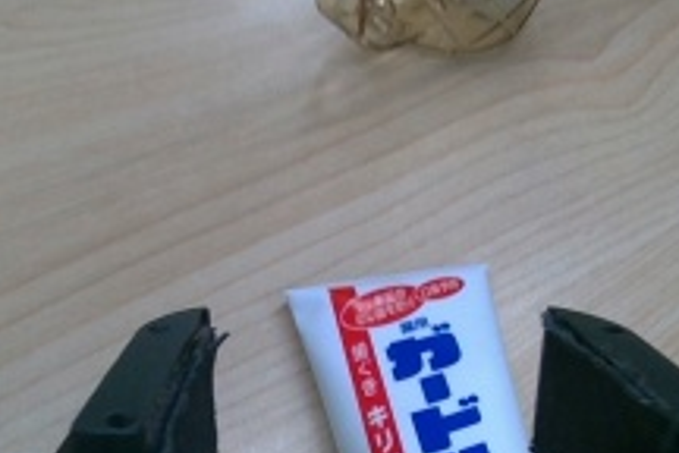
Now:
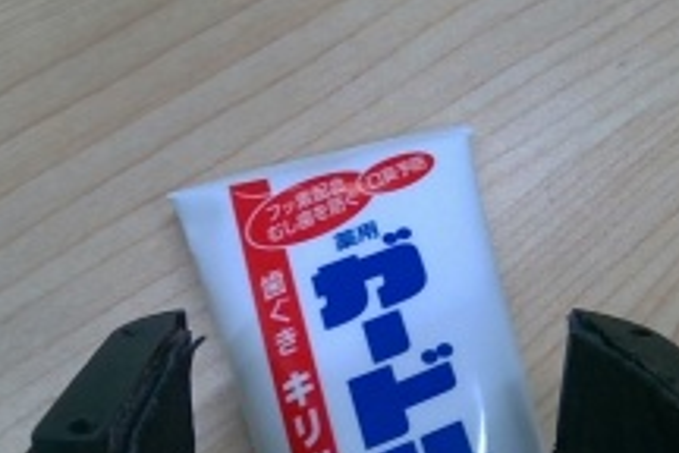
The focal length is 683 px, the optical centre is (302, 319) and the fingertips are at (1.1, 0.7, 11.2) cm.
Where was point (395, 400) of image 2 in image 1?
[442, 427]
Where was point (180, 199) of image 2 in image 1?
[293, 295]
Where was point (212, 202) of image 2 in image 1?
[316, 298]
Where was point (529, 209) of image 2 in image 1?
[526, 322]
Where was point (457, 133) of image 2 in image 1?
[478, 267]
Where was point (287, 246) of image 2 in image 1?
[369, 328]
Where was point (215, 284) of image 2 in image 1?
[317, 351]
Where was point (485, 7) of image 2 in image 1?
[496, 189]
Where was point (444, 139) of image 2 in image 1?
[470, 270]
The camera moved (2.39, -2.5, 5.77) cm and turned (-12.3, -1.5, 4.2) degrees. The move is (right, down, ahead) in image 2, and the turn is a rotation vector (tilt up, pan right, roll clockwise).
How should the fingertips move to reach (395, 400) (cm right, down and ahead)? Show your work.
Match in image 1: (442, 427)
Lens distortion: small
Without the rotation = (442, 427) rotated by (12.3, 1.5, -4.2) degrees = (462, 269)
Disparity in y = 269 − 400 = -131 px
Pixels from centre = 269 − 319 = -50 px
Depth = (focal length × move down − pixels from centre × move ahead) ÷ disparity = (683 × (-2.5) − (-50) × 5.77) ÷ (-131) = (-1707.5 − (-288.5)) ÷ (-131) = -1419 ÷ (-131) = 10.8 cm
Right of the camera = (x − centre x) × depth ÷ focal length = (395 − 302) × 10.8 ÷ 683 = 1.5 cm
Down from the camera = (y − centre y) × depth ÷ focal length = (400 − 319) × 10.8 ÷ 683 = 1.3 cm
Offset = (right, down, depth) − fingertips = (1.5, 1.3, 10.8) − (1.1, 0.7, 11.2) = (0.4, 0.6, -0.4) cm
Would the fingertips close on that exact spot? yes
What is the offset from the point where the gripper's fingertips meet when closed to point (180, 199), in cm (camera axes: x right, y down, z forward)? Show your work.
Match in image 1: (293, 295)
Lens distortion: small
Without the rotation = (293, 295) rotated by (12.3, 1.5, -4.2) degrees = (304, 145)
Disparity in x = 304 − 180 = 124 px
Pixels from centre = 304 − 302 = 2 px
Depth = (focal length × move right − pixels from centre × move ahead) ÷ disparity = (683 × 2.39 − 2 × 5.77) ÷ 124 = (1632.37 − 11.54) ÷ 124 = 1620.83 ÷ 124 = 13.1 cm
Right of the camera = (x − centre x) × depth ÷ focal length = (180 − 302) × 13.1 ÷ 683 = -2.3 cm
Down from the camera = (y − centre y) × depth ÷ focal length = (199 − 319) × 13.1 ÷ 683 = -2.3 cm
Offset = (right, down, depth) − fingertips = (-2.3, -2.3, 13.1) − (1.1, 0.7, 11.2) = (-3.4, -3.0, 1.9) cm
Would the fingertips close on that exact spot? no
